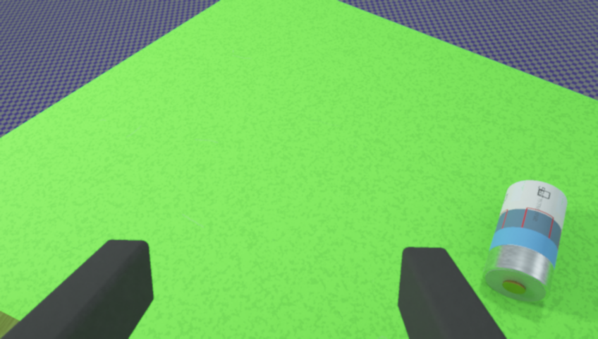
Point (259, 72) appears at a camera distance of 29.1 centimetres.
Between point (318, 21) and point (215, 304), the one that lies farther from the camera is point (318, 21).
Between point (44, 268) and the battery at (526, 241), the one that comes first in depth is the battery at (526, 241).
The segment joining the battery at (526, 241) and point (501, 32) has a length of 149.4 centimetres.
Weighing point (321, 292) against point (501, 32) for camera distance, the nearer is point (321, 292).
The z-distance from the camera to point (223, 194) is 22.9 centimetres.
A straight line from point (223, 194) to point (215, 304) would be 6.2 centimetres long.
